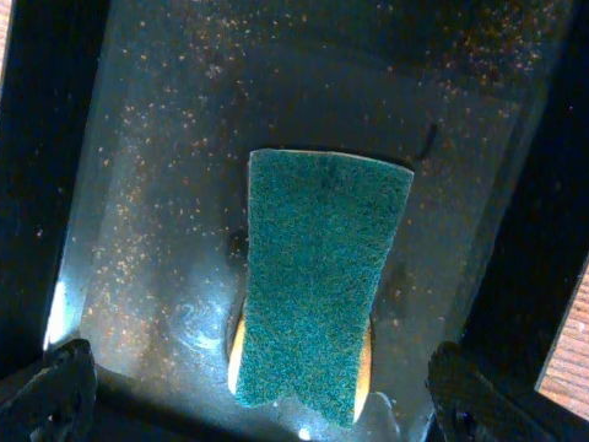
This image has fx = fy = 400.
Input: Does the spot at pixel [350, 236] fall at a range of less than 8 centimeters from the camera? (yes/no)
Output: no
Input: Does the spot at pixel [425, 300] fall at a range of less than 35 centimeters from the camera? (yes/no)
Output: yes
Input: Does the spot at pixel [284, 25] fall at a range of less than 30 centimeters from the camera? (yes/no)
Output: yes
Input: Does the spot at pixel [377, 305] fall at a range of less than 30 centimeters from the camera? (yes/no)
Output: yes
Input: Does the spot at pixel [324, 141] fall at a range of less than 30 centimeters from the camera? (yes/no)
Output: yes
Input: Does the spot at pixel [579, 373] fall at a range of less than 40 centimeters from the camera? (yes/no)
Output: yes
